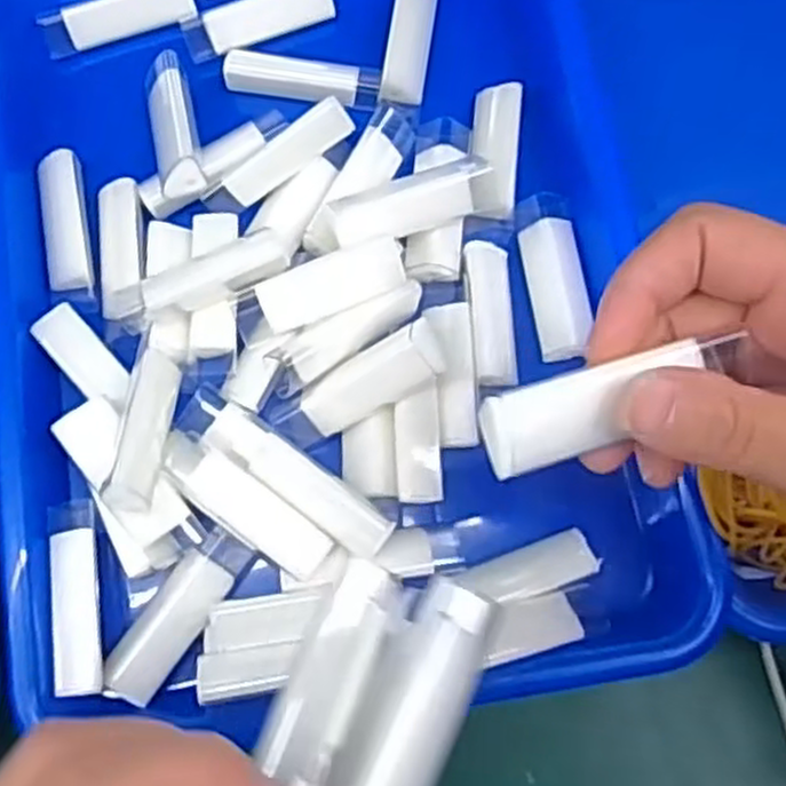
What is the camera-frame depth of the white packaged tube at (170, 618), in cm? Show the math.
Edge pixels: (229, 536), (116, 698)
Real size parallel to the image plane ≈ 7.1 cm
Size in the image = √((229 − 116)² + (698 − 536)²) = 198 px
Focal length ≈ 870 px
Depth = focal length × real size ÷ size in the image = 870 × 7.1 ÷ 198 = 31.2 cm
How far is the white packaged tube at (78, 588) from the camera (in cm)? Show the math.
Edge pixels: (71, 503), (78, 698)
Real size parallel to the image plane ≈ 6.9 cm
Size in the image = √((78 − 71)² + (698 − 503)²) = 195 px
Depth = focal length × real size ÷ size in the image = 870 × 6.9 ÷ 195 = 30.8 cm
